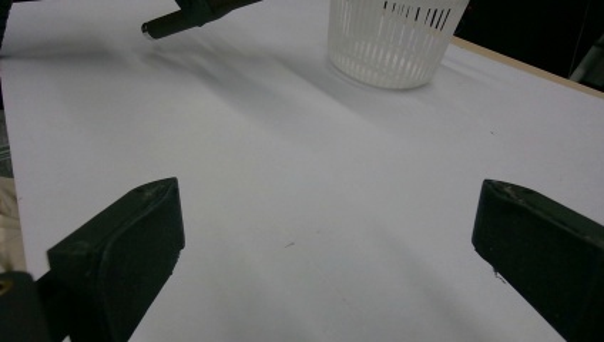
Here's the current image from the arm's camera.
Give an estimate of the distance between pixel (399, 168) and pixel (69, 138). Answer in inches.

Around 9.9 in, point to point.

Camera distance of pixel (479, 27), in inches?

The camera is 58.4 in from pixel (479, 27).

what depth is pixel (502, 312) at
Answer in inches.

Around 6.1 in.

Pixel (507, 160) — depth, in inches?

Roughly 9.8 in from the viewpoint.

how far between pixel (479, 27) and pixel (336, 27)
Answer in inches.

Somewhere around 60.1 in.

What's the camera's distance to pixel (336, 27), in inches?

It's 12.6 in away.

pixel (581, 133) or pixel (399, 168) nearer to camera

Pixel (399, 168) is nearer the lens.

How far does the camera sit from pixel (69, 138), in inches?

Roughly 9.2 in from the viewpoint.

